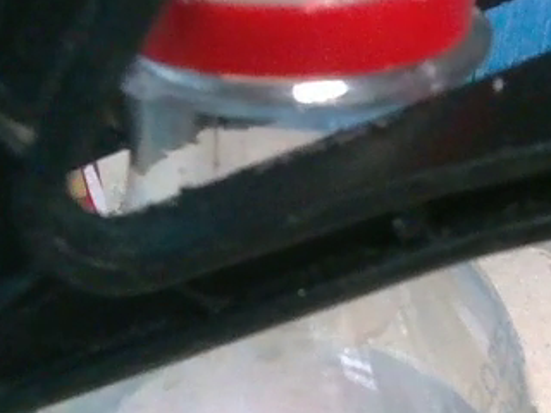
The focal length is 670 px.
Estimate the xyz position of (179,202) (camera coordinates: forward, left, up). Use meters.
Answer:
(0.044, 0.006, 0.000)

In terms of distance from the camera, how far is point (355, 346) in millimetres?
66

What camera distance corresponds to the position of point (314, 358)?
0.065m

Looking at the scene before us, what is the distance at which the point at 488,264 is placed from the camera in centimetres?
40.3

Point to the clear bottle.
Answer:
[338,398]

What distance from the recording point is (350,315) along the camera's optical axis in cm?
6.4

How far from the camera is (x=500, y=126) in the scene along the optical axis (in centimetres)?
4.1

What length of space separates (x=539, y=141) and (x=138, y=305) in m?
0.027

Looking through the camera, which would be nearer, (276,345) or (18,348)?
(18,348)

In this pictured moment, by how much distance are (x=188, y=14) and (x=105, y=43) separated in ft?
0.038

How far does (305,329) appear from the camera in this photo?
6.5 centimetres

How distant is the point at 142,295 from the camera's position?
43 mm

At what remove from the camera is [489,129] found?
4.1 cm

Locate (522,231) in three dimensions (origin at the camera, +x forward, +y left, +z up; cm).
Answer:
(4.1, -1.5, -0.2)

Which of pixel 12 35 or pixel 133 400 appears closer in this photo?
pixel 12 35

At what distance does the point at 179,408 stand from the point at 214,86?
0.035m
